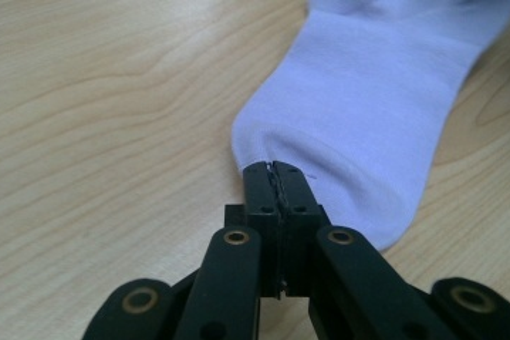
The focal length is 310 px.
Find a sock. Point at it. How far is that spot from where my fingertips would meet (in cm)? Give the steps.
Where the fingertips would meet: pixel (265, 188), depth: about 11.2 cm
Sock: pixel (343, 117), depth: about 13.1 cm
Ahead = object depth - fingertip depth = 13.1 - 11.2 = 1.9 cm
Right of the fingertips: about 3.5 cm
Down from the fingertips: about -2.9 cm
Total distance = sqrt(ahead^2 + right^2 + down^2) = sqrt(1.9^2 + 3.5^2 + (-2.9)^2) = 4.9 cm
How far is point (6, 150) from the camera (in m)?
0.123
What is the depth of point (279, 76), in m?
0.148
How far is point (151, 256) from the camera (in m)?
0.108
